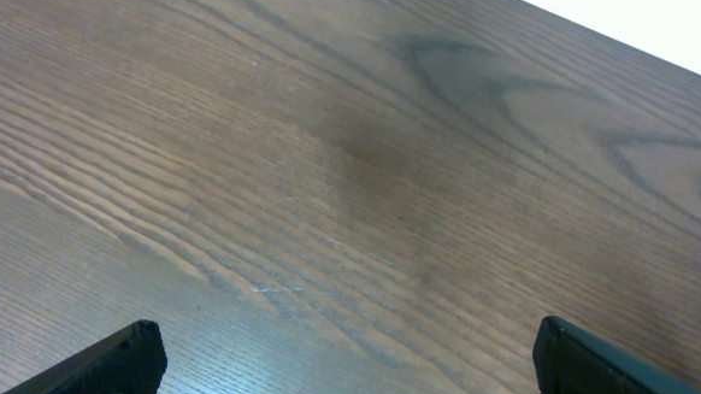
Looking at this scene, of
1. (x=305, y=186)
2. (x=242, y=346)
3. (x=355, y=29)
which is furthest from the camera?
(x=355, y=29)

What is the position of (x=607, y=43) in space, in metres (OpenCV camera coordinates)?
(0.245, -0.146, 0.377)

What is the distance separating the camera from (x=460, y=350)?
306 mm

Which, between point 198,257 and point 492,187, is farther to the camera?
point 492,187

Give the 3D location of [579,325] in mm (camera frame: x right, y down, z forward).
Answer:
(185, 104, 317)

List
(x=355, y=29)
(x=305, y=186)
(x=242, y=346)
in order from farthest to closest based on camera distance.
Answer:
(x=355, y=29) → (x=305, y=186) → (x=242, y=346)

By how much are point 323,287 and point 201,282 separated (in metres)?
0.095

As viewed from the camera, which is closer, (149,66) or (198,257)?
(198,257)

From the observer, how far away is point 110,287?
0.968 feet

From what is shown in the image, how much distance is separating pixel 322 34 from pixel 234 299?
24.3 cm

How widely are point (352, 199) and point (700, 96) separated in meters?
0.342

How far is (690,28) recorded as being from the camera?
0.346 m

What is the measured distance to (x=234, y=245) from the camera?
1.016ft

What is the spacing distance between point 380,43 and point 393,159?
11.1 centimetres

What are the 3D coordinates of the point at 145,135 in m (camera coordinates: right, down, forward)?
(-0.173, -0.052, 0.323)

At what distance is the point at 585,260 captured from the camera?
0.330 m

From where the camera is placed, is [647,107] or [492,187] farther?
[647,107]

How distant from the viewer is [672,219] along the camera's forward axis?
34.4 centimetres

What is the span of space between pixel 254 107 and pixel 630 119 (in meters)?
0.339

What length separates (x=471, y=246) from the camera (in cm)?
32.5

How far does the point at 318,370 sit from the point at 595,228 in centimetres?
25.9

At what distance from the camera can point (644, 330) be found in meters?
0.321

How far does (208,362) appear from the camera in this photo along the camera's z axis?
11.39 inches
